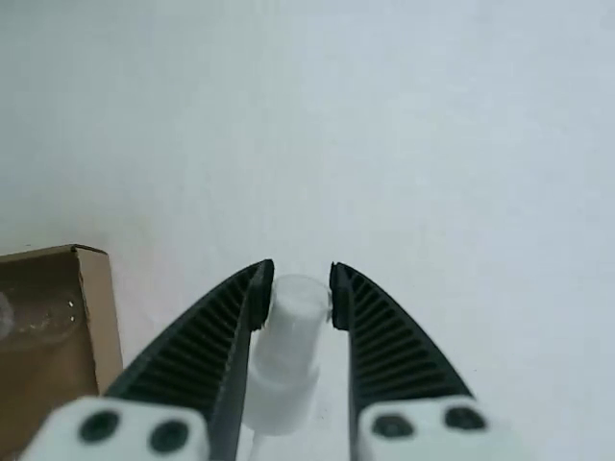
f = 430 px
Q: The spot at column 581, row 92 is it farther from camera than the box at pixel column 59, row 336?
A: Yes.
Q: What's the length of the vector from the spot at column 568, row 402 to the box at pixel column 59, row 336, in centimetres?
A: 36.9 cm.
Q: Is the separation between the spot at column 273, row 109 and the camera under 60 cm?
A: Yes.
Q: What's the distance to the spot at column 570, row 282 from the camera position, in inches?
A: 13.2 in.
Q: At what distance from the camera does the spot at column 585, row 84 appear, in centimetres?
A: 36.2 cm.
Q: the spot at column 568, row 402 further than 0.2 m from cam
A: Yes.
